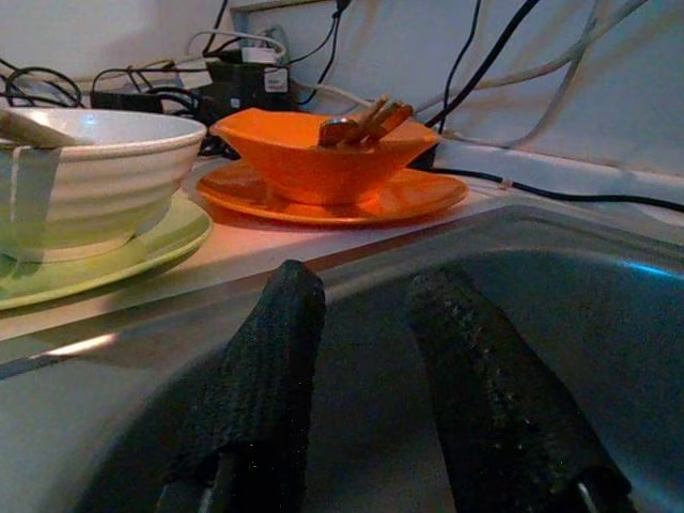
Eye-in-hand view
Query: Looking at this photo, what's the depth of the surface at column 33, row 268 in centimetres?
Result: 20.8 cm
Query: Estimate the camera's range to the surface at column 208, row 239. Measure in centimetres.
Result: 26.9 cm
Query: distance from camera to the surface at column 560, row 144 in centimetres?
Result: 39.6 cm
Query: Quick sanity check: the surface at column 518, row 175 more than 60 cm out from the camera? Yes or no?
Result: no
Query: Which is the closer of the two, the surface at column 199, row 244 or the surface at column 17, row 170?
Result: the surface at column 17, row 170
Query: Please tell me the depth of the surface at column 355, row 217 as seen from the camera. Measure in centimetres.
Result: 30.0 cm
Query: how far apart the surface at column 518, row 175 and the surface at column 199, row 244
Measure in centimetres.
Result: 31.8 cm
